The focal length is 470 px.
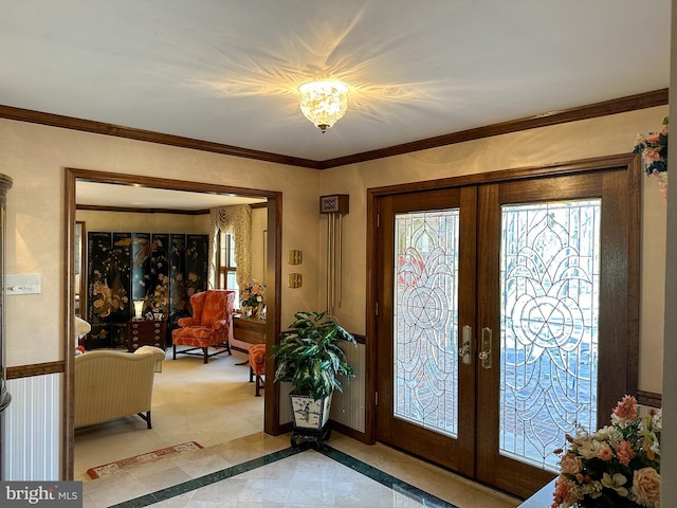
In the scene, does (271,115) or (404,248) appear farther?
(404,248)

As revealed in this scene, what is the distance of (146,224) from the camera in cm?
857

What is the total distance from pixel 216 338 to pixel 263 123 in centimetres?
480

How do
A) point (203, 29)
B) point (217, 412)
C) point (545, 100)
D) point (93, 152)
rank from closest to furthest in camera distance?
point (203, 29)
point (545, 100)
point (93, 152)
point (217, 412)

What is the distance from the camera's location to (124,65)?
82.4 inches

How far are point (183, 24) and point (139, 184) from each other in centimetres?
182

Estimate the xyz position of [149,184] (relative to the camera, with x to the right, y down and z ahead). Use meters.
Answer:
(-1.34, -0.49, 3.36)

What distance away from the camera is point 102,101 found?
2.62 meters

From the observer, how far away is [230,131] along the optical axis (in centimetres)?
327

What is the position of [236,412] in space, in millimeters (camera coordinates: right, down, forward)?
(-1038, 1608, 4797)

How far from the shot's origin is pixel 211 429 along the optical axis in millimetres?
4320

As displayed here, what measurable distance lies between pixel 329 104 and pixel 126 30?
915mm

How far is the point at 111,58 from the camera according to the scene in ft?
6.63

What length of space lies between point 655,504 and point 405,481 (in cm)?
238

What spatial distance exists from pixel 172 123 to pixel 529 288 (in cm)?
252

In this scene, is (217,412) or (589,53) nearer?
(589,53)

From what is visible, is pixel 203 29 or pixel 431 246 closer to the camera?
pixel 203 29

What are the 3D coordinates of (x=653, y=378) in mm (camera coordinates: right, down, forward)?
(1623, 641, 2434)

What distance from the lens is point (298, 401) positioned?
12.6 ft

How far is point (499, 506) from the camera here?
9.75 ft

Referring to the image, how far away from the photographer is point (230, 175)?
12.4ft

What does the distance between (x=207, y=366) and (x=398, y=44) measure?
19.2 feet

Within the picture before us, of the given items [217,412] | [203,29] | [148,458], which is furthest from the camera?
[217,412]
